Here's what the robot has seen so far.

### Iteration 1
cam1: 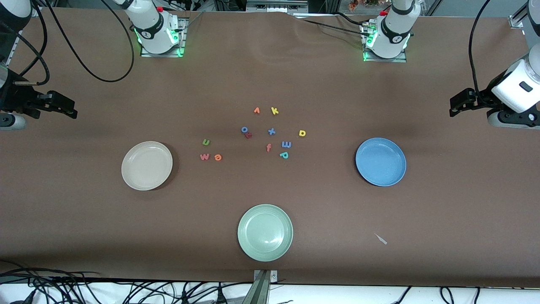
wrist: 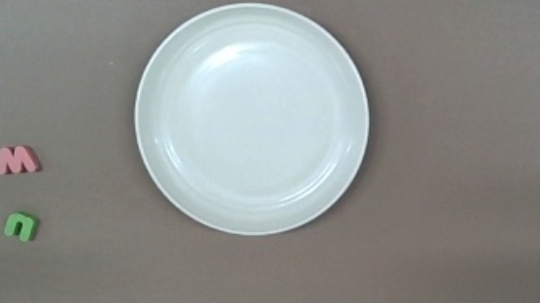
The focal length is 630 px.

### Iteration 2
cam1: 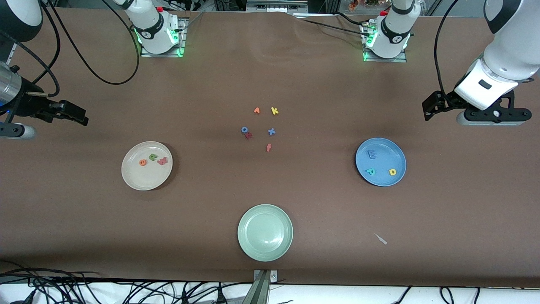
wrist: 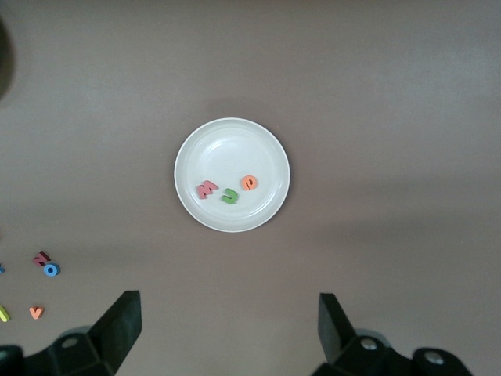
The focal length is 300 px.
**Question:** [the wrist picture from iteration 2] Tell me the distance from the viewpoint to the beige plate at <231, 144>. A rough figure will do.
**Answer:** Somewhere near 529 mm.

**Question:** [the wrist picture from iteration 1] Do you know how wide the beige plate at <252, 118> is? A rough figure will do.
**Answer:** I'd estimate 200 mm.

